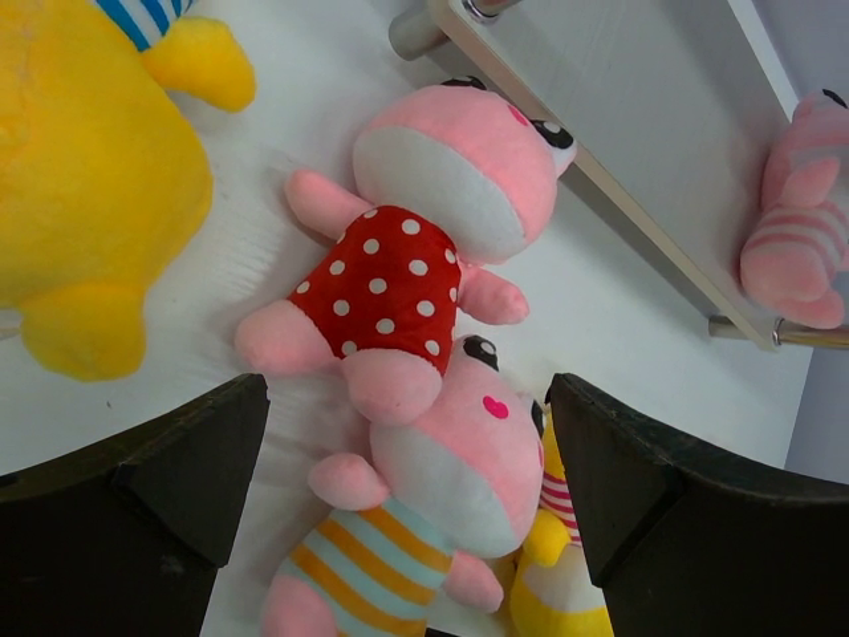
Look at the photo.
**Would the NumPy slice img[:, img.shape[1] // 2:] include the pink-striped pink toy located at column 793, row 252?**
yes

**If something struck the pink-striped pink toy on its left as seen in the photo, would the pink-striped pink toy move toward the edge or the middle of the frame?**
the edge

